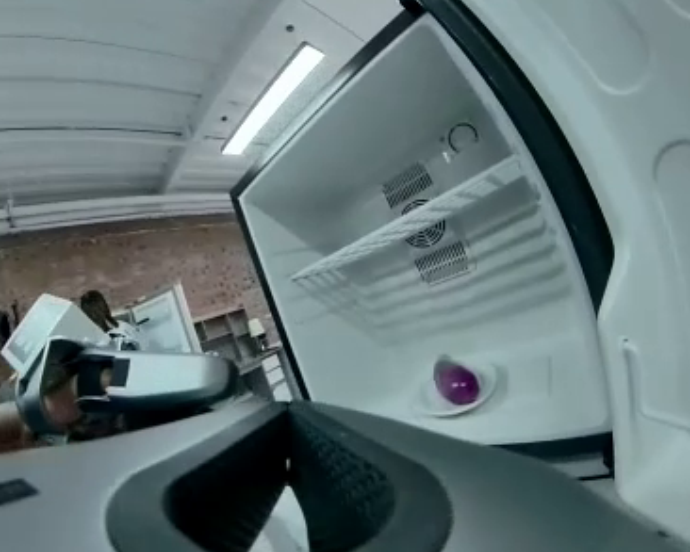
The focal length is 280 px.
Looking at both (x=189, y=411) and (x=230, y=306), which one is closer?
(x=189, y=411)

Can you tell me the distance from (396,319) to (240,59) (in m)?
2.013

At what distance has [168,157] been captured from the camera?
2.434 metres

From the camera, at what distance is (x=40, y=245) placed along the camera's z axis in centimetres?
173.5

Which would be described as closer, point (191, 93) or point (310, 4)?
point (310, 4)

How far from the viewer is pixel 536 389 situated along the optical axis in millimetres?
311

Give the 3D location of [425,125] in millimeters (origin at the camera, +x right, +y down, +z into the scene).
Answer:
(128, -228, 407)

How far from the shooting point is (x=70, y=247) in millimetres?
1962

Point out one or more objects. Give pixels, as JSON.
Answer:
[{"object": "eggplant", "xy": [457, 385]}]

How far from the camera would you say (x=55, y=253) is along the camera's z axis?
6.021ft

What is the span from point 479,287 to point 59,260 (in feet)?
10.377

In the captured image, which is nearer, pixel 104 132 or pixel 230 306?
pixel 104 132

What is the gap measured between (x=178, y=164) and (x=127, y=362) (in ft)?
9.462

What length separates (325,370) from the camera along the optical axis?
458 millimetres

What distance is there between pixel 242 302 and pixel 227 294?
0.212 metres

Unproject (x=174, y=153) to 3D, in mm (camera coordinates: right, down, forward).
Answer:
(-1644, -1220, 2348)

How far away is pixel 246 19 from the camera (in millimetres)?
1443

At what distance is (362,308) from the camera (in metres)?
0.575
